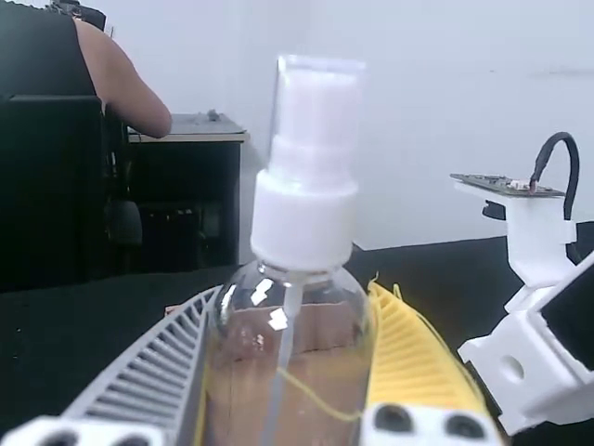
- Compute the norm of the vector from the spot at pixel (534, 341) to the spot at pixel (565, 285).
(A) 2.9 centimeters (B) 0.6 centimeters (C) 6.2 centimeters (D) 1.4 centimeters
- A
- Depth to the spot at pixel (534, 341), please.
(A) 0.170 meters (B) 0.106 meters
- A
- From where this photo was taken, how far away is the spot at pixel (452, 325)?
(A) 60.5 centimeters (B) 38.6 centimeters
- B
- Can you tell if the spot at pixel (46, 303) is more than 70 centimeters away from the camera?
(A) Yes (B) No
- B
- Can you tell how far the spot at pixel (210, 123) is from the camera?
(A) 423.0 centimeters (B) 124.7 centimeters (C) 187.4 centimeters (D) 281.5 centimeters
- C
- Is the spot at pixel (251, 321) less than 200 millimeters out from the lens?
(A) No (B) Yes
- B
